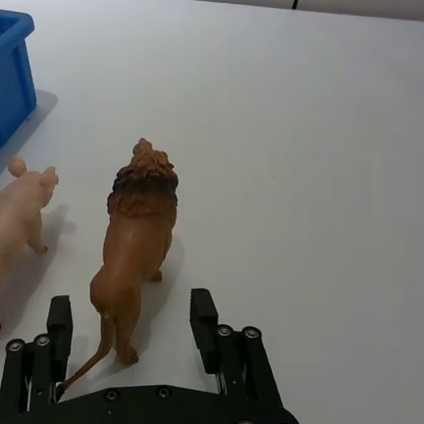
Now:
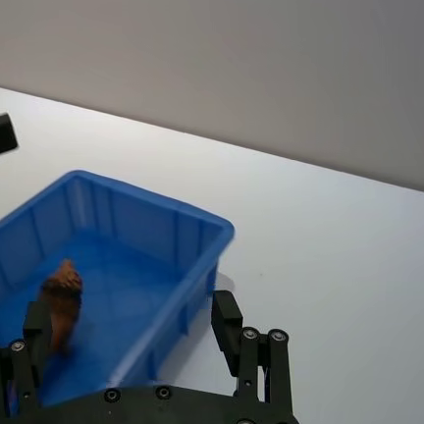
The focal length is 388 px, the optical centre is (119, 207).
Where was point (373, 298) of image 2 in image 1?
[188, 85]
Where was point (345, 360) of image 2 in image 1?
[161, 134]
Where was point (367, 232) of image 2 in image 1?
[187, 38]
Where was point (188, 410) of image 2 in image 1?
on the gripper
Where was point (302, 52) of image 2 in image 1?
out of view
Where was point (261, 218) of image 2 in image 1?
[87, 42]
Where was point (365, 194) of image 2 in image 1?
[187, 11]
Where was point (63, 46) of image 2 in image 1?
out of view
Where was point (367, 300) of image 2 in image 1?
[183, 88]
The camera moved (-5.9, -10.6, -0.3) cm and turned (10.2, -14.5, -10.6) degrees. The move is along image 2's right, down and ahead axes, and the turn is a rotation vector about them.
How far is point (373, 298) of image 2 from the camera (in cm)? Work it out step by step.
Match in image 1: (188, 85)
Lens distortion: small
Corrected for the turn = (188, 85) rotated by (-10.2, 14.5, 10.6) degrees = (308, 175)
Parallax in y = 175 − 298 = -123 px
Pixels from centre = 175 − 207 = -32 px
Depth = (focal length × move down − pixels from centre × move ahead) / parallax = (388 × (-10.6) − (-32) × (-0.3)) / (-123) = (-4112.8 − 9.6) / (-123) = -4122.4 / (-123) = 33.5 cm
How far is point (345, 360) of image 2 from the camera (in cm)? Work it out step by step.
Match in image 1: (161, 134)
Lens distortion: small
Corrected for the turn = (161, 134) rotated by (-10.2, 14.5, 10.6) degrees = (271, 220)
Parallax in y = 220 − 360 = -140 px
Pixels from centre = 220 − 207 = 13 px
Depth = (focal length × move down − pixels from centre × move ahead) / parallax = (388 × (-10.6) − 13 × (-0.3)) / (-140) = (-4112.8 − (-3.9)) / (-140) = -4108.9 / (-140) = 29.3 cm
